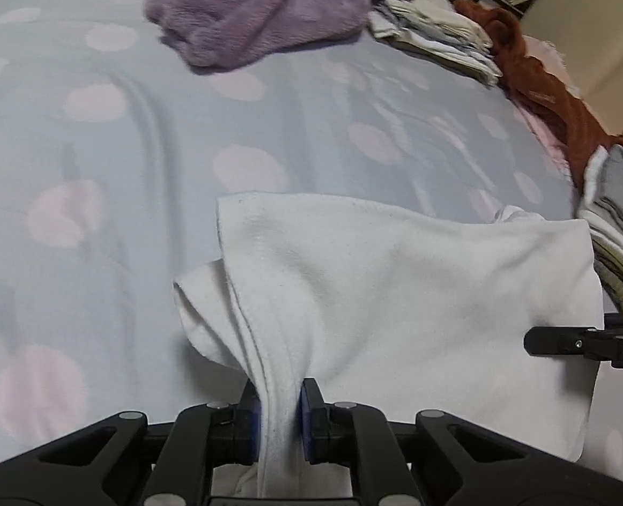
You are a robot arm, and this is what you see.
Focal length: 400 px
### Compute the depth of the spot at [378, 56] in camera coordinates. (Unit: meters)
About 0.642 meters.

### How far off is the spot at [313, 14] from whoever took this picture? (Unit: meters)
About 0.522 meters.

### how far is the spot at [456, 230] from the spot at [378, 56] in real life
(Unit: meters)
About 0.561 meters.

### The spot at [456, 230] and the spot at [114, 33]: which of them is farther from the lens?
The spot at [114, 33].

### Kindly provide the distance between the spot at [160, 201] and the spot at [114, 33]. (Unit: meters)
About 0.303 meters.

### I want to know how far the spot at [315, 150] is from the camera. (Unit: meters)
About 0.425 meters.

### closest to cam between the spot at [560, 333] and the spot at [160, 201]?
The spot at [560, 333].

